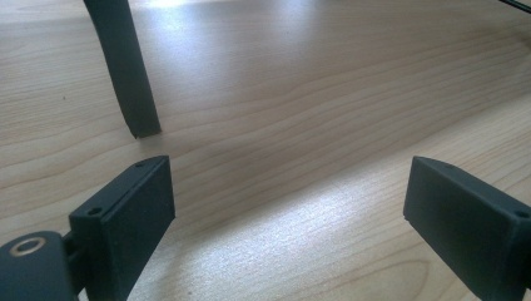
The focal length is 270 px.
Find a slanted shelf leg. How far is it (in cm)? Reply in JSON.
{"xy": [109, 11], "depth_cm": 9.4}
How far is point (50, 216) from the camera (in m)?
0.117
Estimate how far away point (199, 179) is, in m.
0.136
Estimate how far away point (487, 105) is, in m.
0.198
